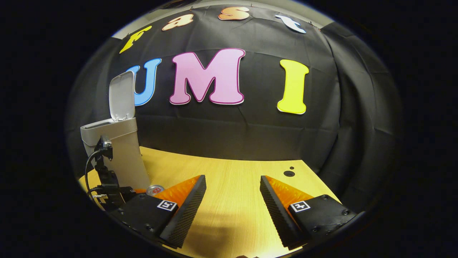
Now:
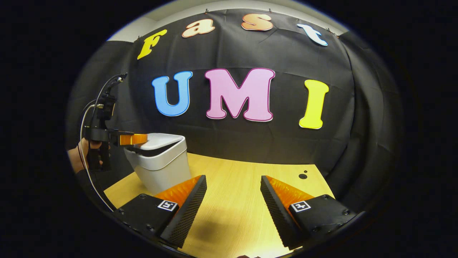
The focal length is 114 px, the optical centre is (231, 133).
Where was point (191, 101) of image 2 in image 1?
[157, 88]
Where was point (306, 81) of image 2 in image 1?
[282, 61]
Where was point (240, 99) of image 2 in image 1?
[205, 80]
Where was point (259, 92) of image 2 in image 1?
[227, 71]
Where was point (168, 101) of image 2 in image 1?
[135, 90]
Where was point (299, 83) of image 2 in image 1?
[273, 62]
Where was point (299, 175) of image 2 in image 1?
[284, 173]
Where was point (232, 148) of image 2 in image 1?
[198, 141]
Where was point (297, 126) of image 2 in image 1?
[275, 110]
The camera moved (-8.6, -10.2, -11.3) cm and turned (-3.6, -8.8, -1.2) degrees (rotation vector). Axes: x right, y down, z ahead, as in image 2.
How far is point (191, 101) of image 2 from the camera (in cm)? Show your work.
Match in image 1: (157, 88)
Lens distortion: too large to triangulate
Depth by eye ≈ 62.2 cm
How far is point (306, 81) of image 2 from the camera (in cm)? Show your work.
Match in image 1: (282, 61)
Lens distortion: too large to triangulate
Depth by eye ≈ 46.2 cm
